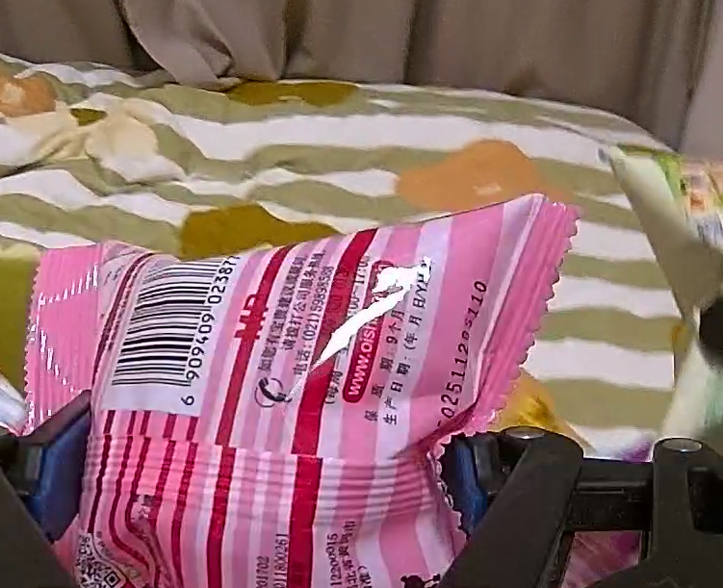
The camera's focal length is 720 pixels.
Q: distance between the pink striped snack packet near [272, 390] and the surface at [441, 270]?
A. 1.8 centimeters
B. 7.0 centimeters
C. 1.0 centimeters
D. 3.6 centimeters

D.

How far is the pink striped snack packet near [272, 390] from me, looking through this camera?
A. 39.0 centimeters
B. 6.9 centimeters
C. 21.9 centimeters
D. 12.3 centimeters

D.

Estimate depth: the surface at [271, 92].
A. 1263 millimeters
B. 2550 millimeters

A.

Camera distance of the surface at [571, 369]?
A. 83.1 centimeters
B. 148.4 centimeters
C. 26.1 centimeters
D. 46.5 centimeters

A.

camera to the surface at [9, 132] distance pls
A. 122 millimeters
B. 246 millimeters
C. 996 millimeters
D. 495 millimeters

C.

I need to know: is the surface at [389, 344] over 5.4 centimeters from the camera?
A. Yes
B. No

A.

